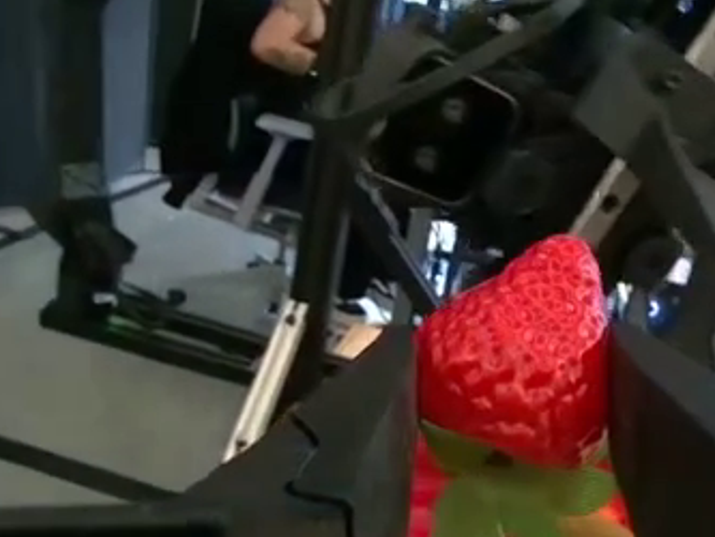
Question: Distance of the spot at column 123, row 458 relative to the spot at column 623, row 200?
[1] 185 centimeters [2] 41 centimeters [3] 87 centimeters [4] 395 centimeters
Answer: [1] 185 centimeters

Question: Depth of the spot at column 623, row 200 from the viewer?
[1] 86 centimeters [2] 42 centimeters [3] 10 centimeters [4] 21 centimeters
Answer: [4] 21 centimeters

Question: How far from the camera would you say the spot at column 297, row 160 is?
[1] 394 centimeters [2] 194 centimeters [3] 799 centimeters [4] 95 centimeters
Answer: [2] 194 centimeters

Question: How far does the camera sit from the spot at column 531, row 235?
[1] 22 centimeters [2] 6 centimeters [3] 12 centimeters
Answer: [1] 22 centimeters

